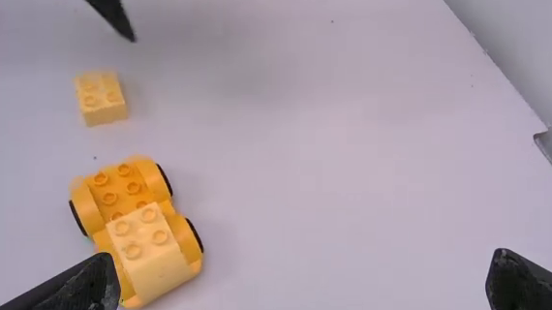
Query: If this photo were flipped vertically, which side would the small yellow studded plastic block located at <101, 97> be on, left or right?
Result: left
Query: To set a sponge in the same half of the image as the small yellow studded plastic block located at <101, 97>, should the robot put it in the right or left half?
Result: left
